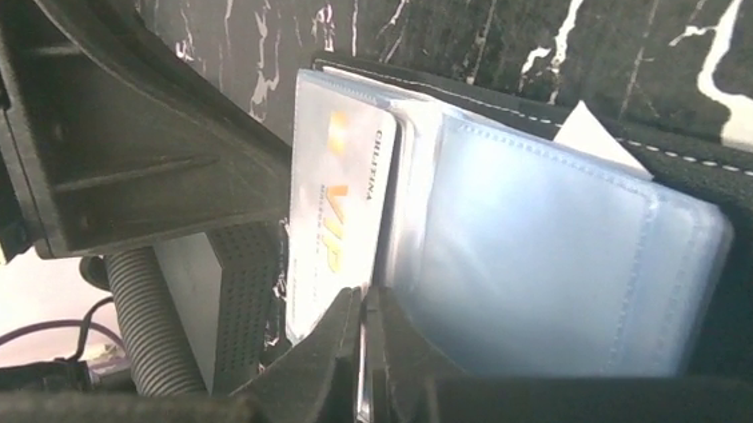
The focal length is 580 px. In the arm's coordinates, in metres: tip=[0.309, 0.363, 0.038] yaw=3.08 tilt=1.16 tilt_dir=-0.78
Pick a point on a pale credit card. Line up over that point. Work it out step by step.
Pale credit card: at (338, 211)
Where the gripper would land: (363, 297)
Error right in the image ≈ -0.014 m
Error up in the image ≈ 0.019 m
Image right, in the arm's axes = (cos(yaw), sin(yaw)) = (cos(3.08), sin(3.08)) = (-0.998, 0.062)
Image up, in the arm's axes = (-sin(yaw), cos(yaw)) = (-0.062, -0.998)
Move = error right · image right + error up · image up = -0.014 · (-0.998, 0.062) + 0.019 · (-0.062, -0.998) = (0.013, -0.020) m
Goal = tip + move = (0.309, 0.363) + (0.013, -0.020) = (0.322, 0.343) m
Distance to move = √(0.013² + (-0.020)²) = 0.024 m
Lined up before the move (within 0.02 m)? 0.024 ≥ 0.02, so no
